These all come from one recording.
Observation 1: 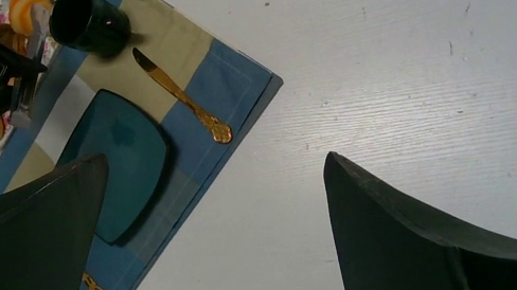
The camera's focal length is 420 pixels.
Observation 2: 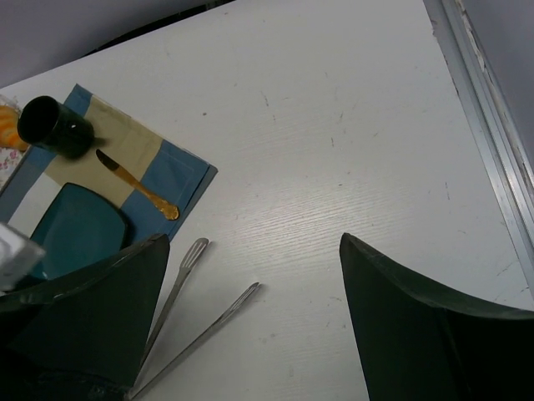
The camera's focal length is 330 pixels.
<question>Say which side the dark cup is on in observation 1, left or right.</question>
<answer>Left.</answer>
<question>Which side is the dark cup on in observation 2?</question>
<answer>Left.</answer>
